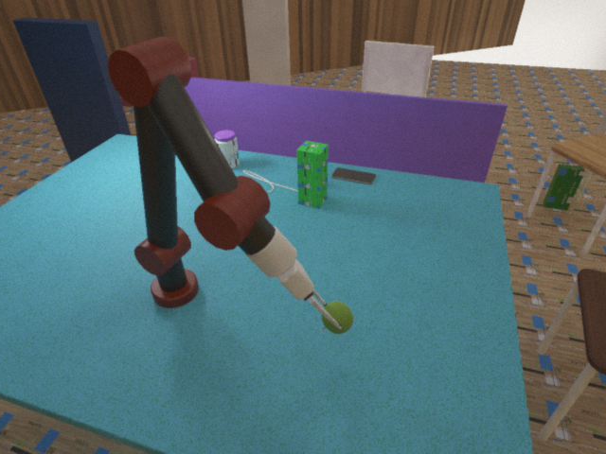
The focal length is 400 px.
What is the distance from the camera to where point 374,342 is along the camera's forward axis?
888 mm

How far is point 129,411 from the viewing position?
2.534 ft

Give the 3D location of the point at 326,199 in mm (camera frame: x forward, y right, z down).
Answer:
(1349, 78, -94)

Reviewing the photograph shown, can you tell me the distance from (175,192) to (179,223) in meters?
0.461

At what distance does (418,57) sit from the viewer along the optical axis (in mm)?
2416

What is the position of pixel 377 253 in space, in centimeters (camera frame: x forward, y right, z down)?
(112.5, 20.9, 7.6)

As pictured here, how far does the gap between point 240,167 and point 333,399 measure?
98.6cm

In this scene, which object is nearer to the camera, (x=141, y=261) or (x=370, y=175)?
(x=141, y=261)

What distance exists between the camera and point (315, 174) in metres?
1.233

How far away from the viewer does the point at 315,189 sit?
1266mm

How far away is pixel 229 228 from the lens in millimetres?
608

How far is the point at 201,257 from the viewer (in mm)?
1126

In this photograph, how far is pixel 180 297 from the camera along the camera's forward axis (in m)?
0.964

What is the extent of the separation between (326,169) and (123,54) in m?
0.766

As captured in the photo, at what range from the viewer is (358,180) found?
1.431 meters

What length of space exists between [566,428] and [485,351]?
893 millimetres

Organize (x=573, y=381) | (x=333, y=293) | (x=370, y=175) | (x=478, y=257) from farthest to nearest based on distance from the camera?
1. (x=573, y=381)
2. (x=370, y=175)
3. (x=478, y=257)
4. (x=333, y=293)

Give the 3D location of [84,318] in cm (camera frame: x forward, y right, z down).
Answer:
(96.0, -52.2, 21.9)

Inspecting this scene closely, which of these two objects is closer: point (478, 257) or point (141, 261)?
point (141, 261)

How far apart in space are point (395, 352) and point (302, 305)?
242 millimetres

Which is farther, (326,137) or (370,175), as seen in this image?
(326,137)

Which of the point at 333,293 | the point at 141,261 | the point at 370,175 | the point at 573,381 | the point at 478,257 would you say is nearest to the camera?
the point at 141,261

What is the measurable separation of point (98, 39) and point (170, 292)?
207.0cm
